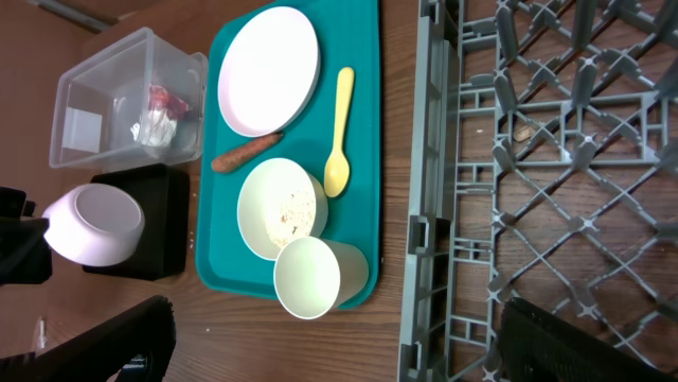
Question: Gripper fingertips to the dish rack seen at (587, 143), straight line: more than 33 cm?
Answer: Nope

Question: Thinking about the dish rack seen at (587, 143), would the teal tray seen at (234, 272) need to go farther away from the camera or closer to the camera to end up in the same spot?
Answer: closer

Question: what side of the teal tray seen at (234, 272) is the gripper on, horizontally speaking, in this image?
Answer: right

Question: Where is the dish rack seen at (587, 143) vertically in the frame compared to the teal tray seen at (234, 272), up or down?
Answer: up

